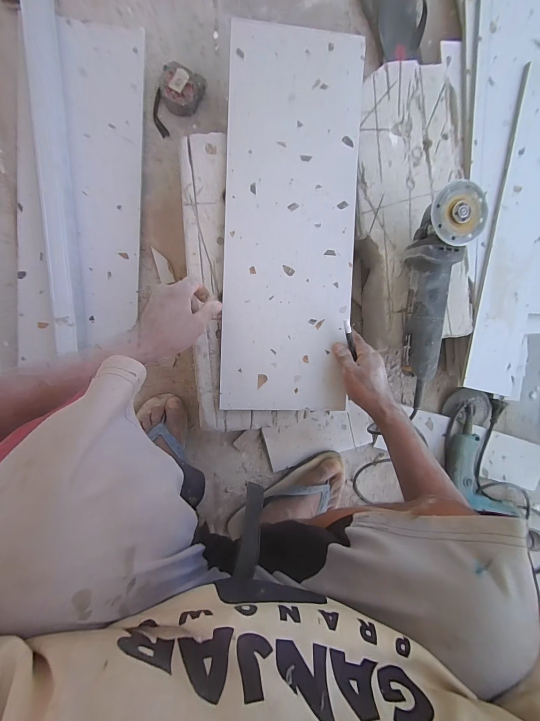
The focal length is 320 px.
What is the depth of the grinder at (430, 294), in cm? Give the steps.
Opposite edges: (483, 192), (413, 406)
Real size ≈ 34.5 cm
Apparent size = √((483 − 413)² + (406 − 192)²) = 225 px
Distance = focal length × real size ÷ apparent size = 320 × 34.5 ÷ 225 = 49.1 cm
